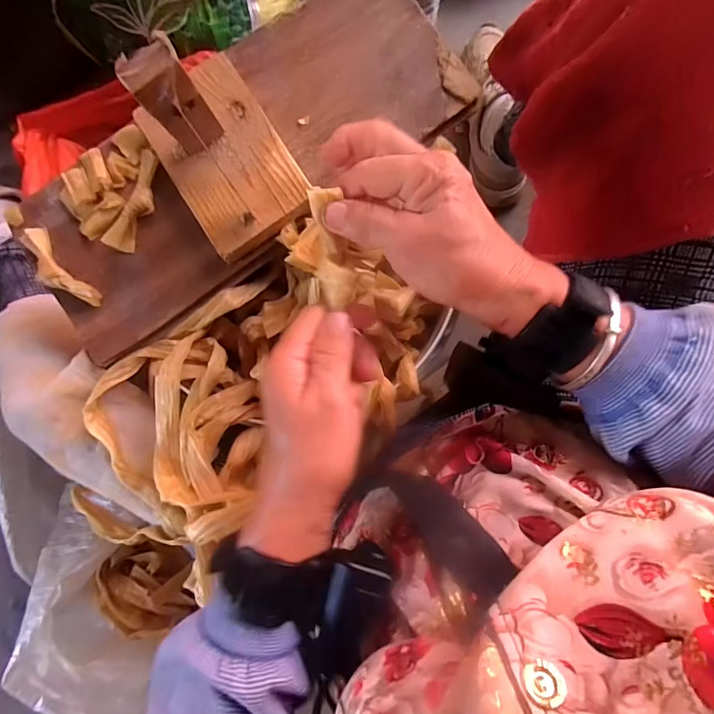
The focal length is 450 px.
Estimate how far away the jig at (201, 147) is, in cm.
30.9
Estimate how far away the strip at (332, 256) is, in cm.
26.5
